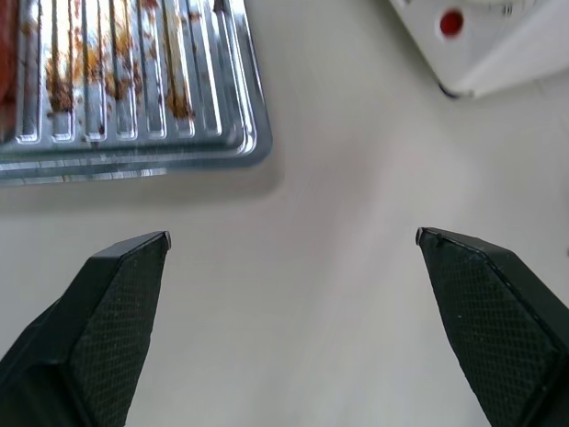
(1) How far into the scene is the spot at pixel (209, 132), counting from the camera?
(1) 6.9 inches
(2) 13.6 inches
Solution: 1
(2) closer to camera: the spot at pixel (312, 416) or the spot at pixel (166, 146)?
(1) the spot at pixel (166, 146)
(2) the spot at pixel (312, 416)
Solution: 2
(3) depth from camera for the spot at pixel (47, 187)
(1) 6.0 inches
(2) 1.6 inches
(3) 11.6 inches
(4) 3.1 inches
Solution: 1
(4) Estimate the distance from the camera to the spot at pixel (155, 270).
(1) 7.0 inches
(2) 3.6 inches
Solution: 2
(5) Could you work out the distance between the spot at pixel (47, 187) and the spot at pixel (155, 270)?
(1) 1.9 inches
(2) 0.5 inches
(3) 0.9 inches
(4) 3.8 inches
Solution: 4
